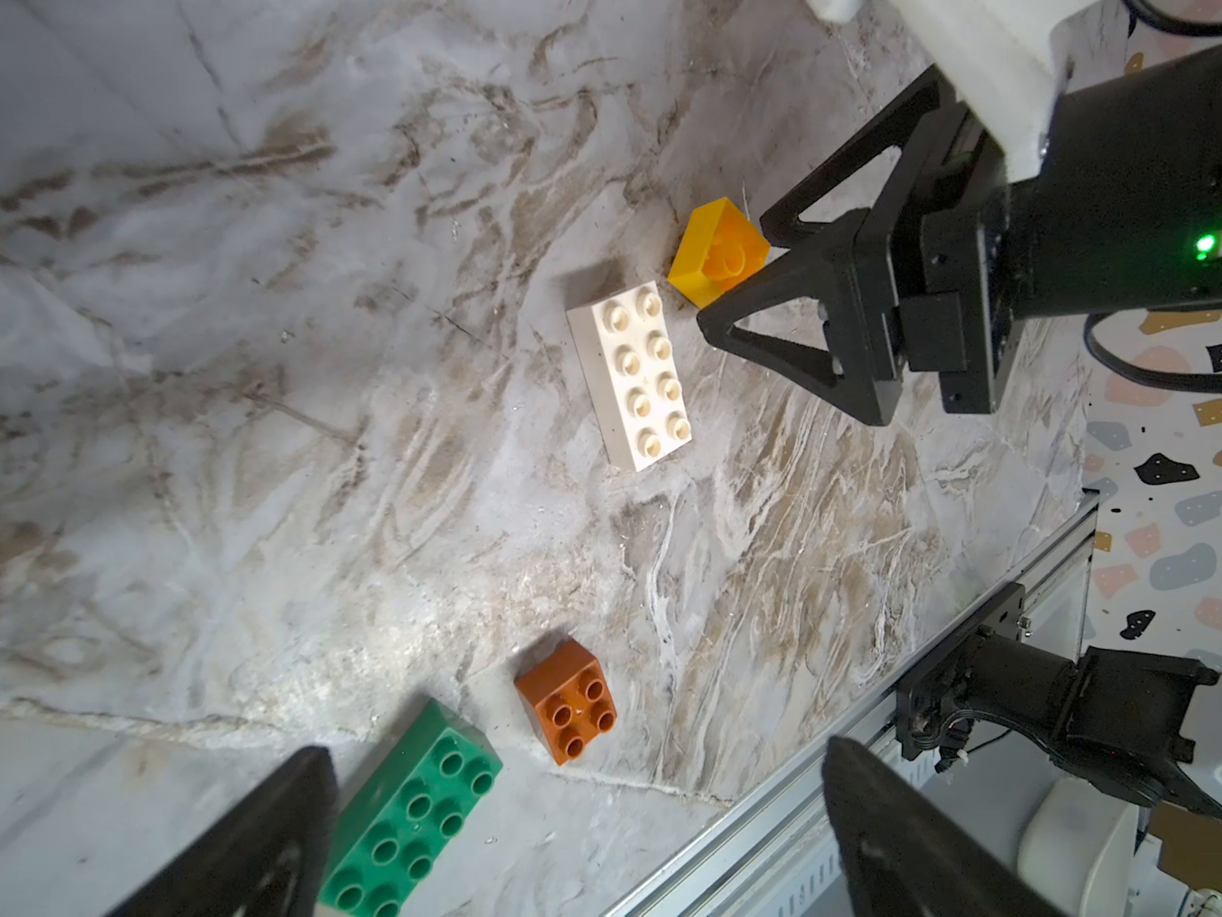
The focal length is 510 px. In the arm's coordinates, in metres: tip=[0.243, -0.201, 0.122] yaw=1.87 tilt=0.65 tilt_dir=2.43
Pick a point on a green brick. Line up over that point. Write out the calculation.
Green brick: pixel (402, 819)
Spot straight below the gripper: (414, 585)
Error right in the picture ≈ -0.012 m
Error up in the picture ≈ -0.073 m
Picture right, in the arm's axes = (cos(yaw), sin(yaw)) = (cos(1.87), sin(1.87)) = (-0.295, 0.956)
Picture up, in the arm's axes = (-sin(yaw), cos(yaw)) = (-0.956, -0.295)
Move = error right * picture right + error up * picture up = -0.012 * (-0.295, 0.956) + (-0.073) * (-0.956, -0.295) = (0.073, 0.010) m
Goal = tip + move = (0.243, -0.201) + (0.073, 0.010) = (0.316, -0.191) m
Length of the move = sqrt(0.073^2 + 0.010^2) = 0.074 m
Lined up before the move (within 0.02 m)? 0.074 >= 0.02, so no
